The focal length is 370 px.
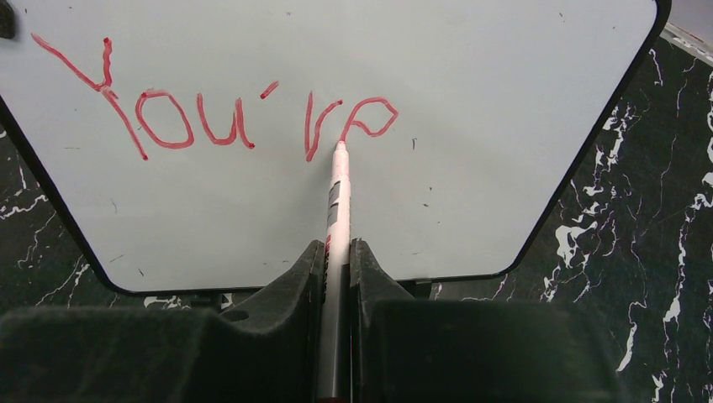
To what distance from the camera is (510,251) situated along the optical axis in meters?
0.26

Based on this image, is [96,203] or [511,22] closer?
[511,22]

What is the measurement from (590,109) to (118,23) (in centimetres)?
22.4

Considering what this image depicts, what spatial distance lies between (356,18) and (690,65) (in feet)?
1.59

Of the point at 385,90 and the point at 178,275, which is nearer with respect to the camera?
the point at 385,90

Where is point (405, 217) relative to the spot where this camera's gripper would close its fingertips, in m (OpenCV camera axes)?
(0.038, -0.010, 0.076)

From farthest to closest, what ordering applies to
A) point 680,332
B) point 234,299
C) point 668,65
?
point 668,65, point 680,332, point 234,299

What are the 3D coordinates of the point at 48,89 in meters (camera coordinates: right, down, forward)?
(-0.129, -0.048, 0.150)

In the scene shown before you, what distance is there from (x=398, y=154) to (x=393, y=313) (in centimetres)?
16.5

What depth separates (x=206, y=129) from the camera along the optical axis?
17.1 cm

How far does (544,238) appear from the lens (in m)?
0.34

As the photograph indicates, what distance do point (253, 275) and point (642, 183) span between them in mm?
394

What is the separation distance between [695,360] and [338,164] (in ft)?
1.32

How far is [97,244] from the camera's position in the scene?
0.706 ft

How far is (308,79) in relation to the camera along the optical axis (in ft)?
0.53

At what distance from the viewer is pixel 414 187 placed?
8.29 inches

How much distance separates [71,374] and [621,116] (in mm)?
483

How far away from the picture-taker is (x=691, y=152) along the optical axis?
39.3cm

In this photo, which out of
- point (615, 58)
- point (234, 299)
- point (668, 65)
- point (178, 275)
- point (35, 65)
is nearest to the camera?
point (35, 65)

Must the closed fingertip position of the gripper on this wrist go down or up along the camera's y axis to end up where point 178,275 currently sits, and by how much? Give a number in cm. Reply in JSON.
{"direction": "down", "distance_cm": 2.9}

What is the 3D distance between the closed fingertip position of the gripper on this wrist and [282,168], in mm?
63

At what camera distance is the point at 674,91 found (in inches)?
16.04

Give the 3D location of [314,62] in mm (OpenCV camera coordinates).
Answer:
(-19, -62, 157)

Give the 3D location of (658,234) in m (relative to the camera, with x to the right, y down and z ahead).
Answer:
(0.304, 0.030, 0.363)

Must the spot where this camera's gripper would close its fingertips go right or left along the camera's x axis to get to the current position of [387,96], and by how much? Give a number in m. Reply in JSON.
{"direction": "right", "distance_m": 0.022}

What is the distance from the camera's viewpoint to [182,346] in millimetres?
33

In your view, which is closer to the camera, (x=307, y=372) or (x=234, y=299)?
(x=307, y=372)
